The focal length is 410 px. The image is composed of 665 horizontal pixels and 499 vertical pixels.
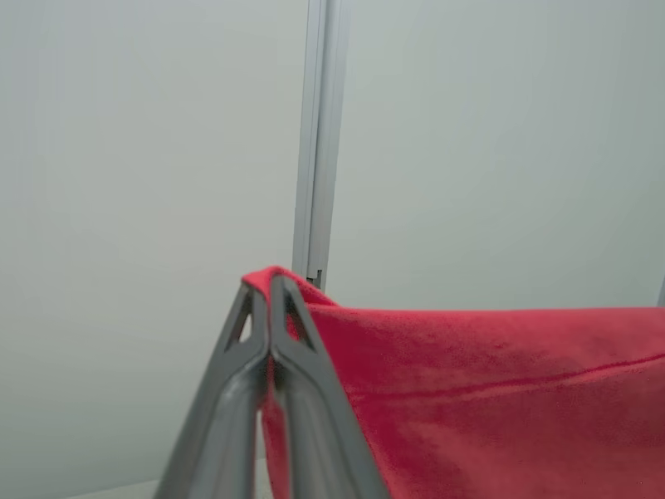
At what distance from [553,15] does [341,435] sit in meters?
0.83

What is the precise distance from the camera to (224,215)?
52.5 cm

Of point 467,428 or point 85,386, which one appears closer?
point 467,428

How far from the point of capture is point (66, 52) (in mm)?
408

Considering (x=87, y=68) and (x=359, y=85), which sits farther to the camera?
(x=359, y=85)

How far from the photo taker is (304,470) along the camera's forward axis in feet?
0.20

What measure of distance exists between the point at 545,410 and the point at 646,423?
5.0cm

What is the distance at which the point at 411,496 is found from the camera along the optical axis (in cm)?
13.7

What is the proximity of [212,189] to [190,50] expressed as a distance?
0.547 feet

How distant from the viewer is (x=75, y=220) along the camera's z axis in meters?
0.45

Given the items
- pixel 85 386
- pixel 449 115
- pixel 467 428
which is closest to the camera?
pixel 467 428

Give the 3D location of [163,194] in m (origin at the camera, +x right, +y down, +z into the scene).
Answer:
(-0.210, -0.069, 0.487)

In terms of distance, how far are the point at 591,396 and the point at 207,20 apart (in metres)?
0.51

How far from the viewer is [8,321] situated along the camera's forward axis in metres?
0.43

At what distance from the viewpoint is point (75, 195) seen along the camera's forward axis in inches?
17.43

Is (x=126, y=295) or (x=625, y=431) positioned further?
(x=126, y=295)

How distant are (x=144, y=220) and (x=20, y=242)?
0.14 meters

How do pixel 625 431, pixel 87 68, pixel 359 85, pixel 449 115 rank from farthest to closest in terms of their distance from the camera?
pixel 449 115 > pixel 359 85 > pixel 87 68 > pixel 625 431

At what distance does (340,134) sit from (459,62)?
223 mm

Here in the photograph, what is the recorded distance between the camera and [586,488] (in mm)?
158

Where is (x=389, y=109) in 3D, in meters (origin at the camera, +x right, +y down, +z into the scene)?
(0.081, -0.202, 0.601)

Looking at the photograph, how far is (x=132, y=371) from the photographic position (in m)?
0.51

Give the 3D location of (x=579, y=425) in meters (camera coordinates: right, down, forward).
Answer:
(0.090, 0.064, 0.156)
